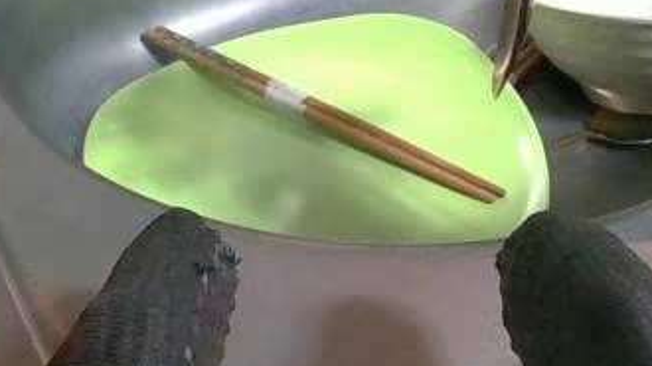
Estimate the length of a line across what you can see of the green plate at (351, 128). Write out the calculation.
Actual span ~ 22.4 cm
Endpoints: (89, 128), (536, 128)
Apparent span = 536 - 89 = 447 px
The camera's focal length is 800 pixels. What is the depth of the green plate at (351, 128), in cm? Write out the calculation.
Distance from the camera = focal length * actual span / apparent span = 800 * 22.4 / 447 = 40.1 cm
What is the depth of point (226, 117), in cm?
41.0
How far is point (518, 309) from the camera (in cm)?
10.2
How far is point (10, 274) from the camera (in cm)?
13.5
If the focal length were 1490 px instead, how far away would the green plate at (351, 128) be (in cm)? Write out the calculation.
Distance from the camera = focal length * actual span / apparent span = 1490 * 22.4 / 447 = 74.7 cm
